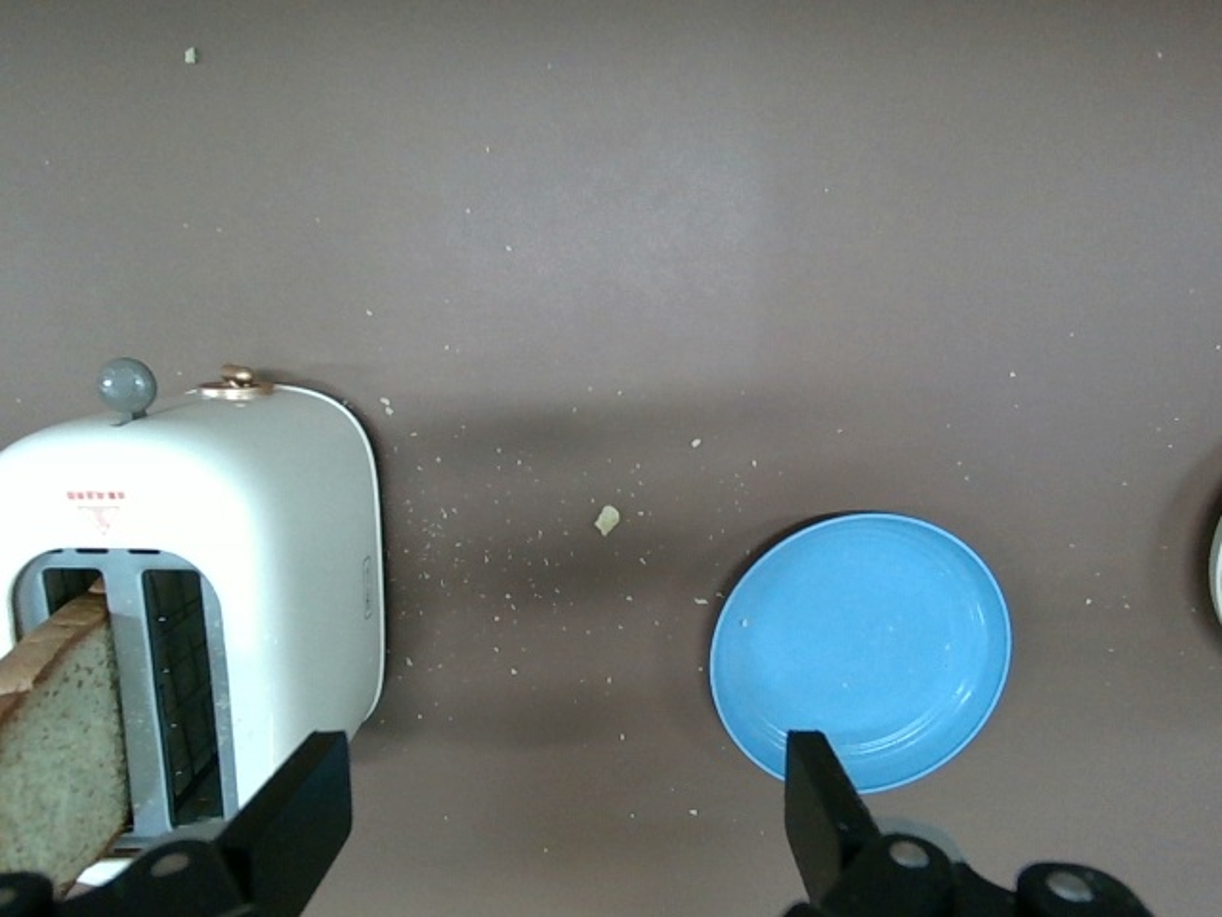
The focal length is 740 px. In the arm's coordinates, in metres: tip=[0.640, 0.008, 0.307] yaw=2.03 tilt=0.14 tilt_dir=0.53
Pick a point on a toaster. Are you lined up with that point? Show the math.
Toaster: pixel (214, 507)
Spot straight below the gripper: (595, 452)
Offset right in the image ≈ -0.156 m
Offset up in the image ≈ 0.015 m, after correcting for the viewing angle (in raw pixels, the point is below the landing spot)
Image right, in the arm's axes = (cos(yaw), sin(yaw)) = (cos(2.03), sin(2.03)) = (-0.443, 0.896)
Image up, in the arm's axes = (-sin(yaw), cos(yaw)) = (-0.896, -0.443)
Move = offset right * image right + offset up * image up = -0.156 * (-0.443, 0.896) + 0.015 * (-0.896, -0.443) = (0.056, -0.146) m
New position = tip + move = (0.640, 0.008) + (0.056, -0.146) = (0.696, -0.138) m
Length of the move = sqrt(0.056^2 + (-0.146)^2) = 0.156 m
Lined up (within 0.02 m)? 0.156 >= 0.02, so no
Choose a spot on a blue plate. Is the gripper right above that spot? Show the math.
Blue plate: pixel (863, 631)
Spot straight below the gripper: (595, 452)
Offset right in the image ≈ 0.176 m
Offset up in the image ≈ -0.126 m
Image right, in the arm's axes = (cos(yaw), sin(yaw)) = (cos(2.03), sin(2.03)) = (-0.443, 0.896)
Image up, in the arm's axes = (-sin(yaw), cos(yaw)) = (-0.896, -0.443)
Move = offset right * image right + offset up * image up = 0.176 * (-0.443, 0.896) + (-0.126) * (-0.896, -0.443) = (0.035, 0.214) m
New position = tip + move = (0.640, 0.008) + (0.035, 0.214) = (0.675, 0.222) m
Length of the move = sqrt(0.035^2 + 0.214^2) = 0.217 m
Lined up (within 0.02 m)? 0.217 >= 0.02, so no
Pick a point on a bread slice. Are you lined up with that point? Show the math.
Bread slice: pixel (65, 807)
Spot straight below the gripper: (595, 452)
Offset right in the image ≈ -0.216 m
Offset up in the image ≈ -0.102 m
Image right, in the arm's axes = (cos(yaw), sin(yaw)) = (cos(2.03), sin(2.03)) = (-0.443, 0.896)
Image up, in the arm's axes = (-sin(yaw), cos(yaw)) = (-0.896, -0.443)
Move = offset right * image right + offset up * image up = -0.216 * (-0.443, 0.896) + (-0.102) * (-0.896, -0.443) = (0.187, -0.148) m
New position = tip + move = (0.640, 0.008) + (0.187, -0.148) = (0.827, -0.140) m
Length of the move = sqrt(0.187^2 + (-0.148)^2) = 0.238 m
Lined up (within 0.02 m)? 0.238 >= 0.02, so no
